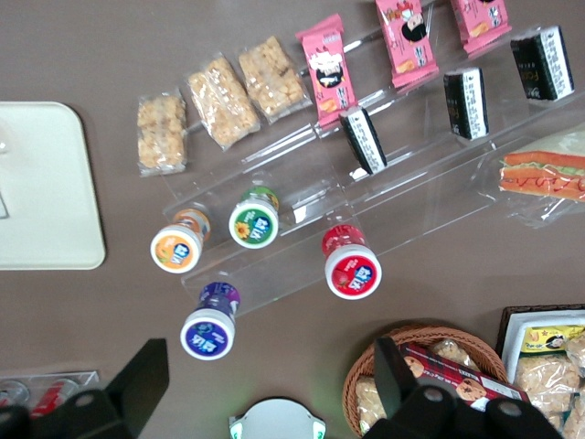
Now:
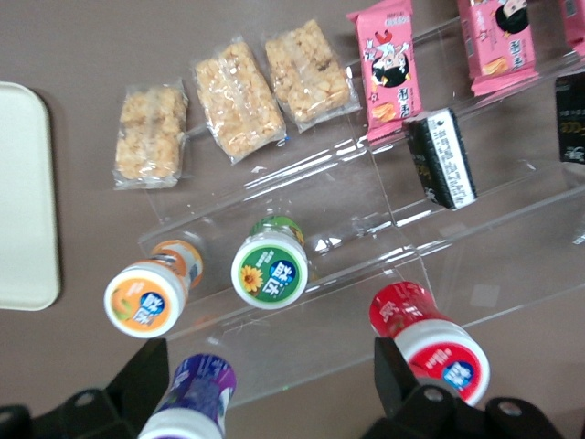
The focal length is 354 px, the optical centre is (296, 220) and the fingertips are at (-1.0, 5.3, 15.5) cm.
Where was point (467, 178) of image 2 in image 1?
[378, 153]
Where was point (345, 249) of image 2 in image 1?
[309, 205]
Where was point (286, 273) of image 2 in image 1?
[264, 224]
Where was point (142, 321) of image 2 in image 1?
[176, 262]
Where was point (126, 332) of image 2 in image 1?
[167, 270]
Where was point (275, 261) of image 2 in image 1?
[256, 217]
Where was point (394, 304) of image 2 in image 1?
[333, 238]
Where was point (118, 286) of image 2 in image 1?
[158, 241]
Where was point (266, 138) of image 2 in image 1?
[245, 131]
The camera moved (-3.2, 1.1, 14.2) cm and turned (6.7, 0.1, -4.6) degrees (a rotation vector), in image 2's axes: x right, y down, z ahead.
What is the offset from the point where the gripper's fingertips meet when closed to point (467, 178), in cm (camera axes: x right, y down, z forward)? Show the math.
Match in image 1: (378, 153)
Lens distortion: small
Without the rotation = (378, 153) rotated by (-6.7, -0.1, 4.6) degrees = (380, 202)
Disparity in x = 380 - 467 = -87 px
Pixels from centre = 380 - 296 = 84 px
Depth = (focal length × move right - pixels from centre × move ahead) / disparity = (354 × (-3.2) - 84 × 14.2) / (-87) = (-1132.8 - 1192.8) / (-87) = -2325.6 / (-87) = 26.7 cm
Right of the camera = (x - centre x) × depth / focal length = (467 - 296) × 26.7 / 354 = 12.9 cm
Down from the camera = (y - centre y) × depth / focal length = (178 - 220) × 26.7 / 354 = -3.2 cm
From the fingertips = (right, down, depth) - fingertips = (12.9, -3.2, 26.7) - (-1.0, 5.3, 15.5) = (13.9, -8.5, 11.2) cm
If I closed now, would that point be between the fingertips? no
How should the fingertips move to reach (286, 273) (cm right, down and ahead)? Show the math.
Match in image 1: (264, 224)
Lens distortion: small
Without the rotation = (264, 224) rotated by (-6.7, -0.1, 4.6) degrees = (261, 263)
Disparity in x = 261 - 286 = -25 px
Pixels from centre = 261 - 296 = -35 px
Depth = (focal length × move right - pixels from centre × move ahead) / disparity = (354 × (-3.2) - (-35) × 14.2) / (-25) = (-1132.8 - (-497)) / (-25) = -635.8 / (-25) = 25.4 cm
Right of the camera = (x - centre x) × depth / focal length = (286 - 296) × 25.4 / 354 = -0.7 cm
Down from the camera = (y - centre y) × depth / focal length = (273 - 220) × 25.4 / 354 = 3.8 cm
From the fingertips = (right, down, depth) - fingertips = (-0.7, 3.8, 25.4) - (-1.0, 5.3, 15.5) = (0.3, -1.5, 9.9) cm
If I closed now, would that point be between the fingertips? no
